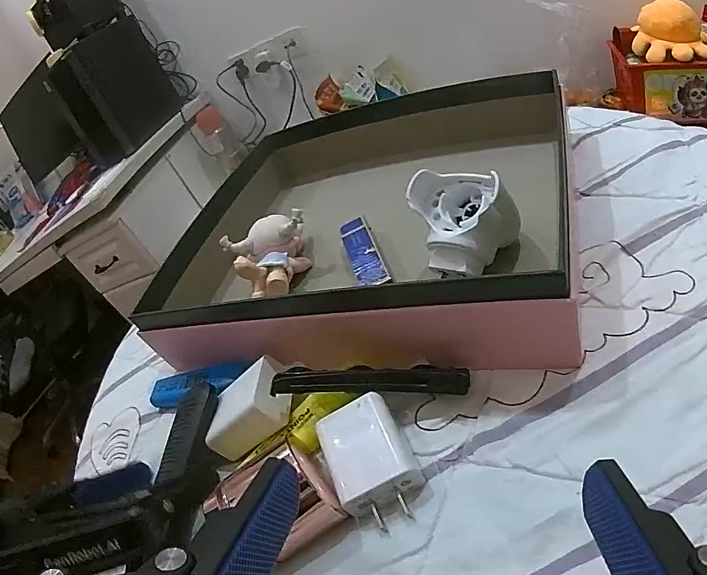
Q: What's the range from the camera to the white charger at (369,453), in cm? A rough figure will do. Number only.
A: 19
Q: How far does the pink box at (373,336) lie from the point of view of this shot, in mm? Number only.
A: 221
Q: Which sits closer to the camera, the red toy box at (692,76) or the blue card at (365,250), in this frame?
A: blue card
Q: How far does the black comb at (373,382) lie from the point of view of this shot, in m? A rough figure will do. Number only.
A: 0.22
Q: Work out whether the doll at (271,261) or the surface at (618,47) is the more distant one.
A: surface at (618,47)
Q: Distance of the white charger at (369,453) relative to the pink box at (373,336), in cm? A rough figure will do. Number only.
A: 6
